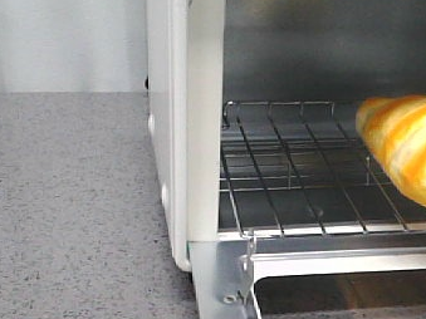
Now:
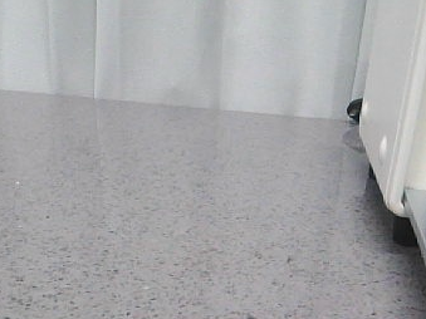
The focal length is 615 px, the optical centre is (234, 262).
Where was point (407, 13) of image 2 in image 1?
[163, 61]
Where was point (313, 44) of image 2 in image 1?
[97, 14]
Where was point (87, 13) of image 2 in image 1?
out of view
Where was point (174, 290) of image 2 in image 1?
out of view
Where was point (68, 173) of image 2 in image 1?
out of view
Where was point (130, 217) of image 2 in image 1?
out of view
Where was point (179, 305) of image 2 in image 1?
out of view
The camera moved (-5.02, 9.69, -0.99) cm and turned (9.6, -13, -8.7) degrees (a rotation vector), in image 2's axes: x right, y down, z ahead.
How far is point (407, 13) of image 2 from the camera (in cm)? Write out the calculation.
In image 1: (163, 61)
Lens distortion: small
Without the rotation = (163, 61) rotated by (-9.6, 13, 8.7) degrees = (326, 172)
Disparity in y = 172 - 13 = 159 px
Pixels from centre = 172 - 262 = -90 px
Depth = (focal length · move down - pixels from centre · move ahead) / disparity = (615 · 9.69 - (-90) · (-0.99)) / 159 = (5959.35 - 89.1) / 159 = 5870.25 / 159 = 36.9 cm
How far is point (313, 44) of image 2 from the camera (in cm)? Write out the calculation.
In image 1: (97, 14)
Lens distortion: small
Without the rotation = (97, 14) rotated by (-9.6, 13, 8.7) degrees = (271, 124)
Disparity in y = 124 - 44 = 80 px
Pixels from centre = 124 - 262 = -138 px
Depth = (focal length · move down - pixels from centre · move ahead) / disparity = (615 · 9.69 - (-138) · (-0.99)) / 80 = (5959.35 - 136.62) / 80 = 5822.73 / 80 = 72.8 cm
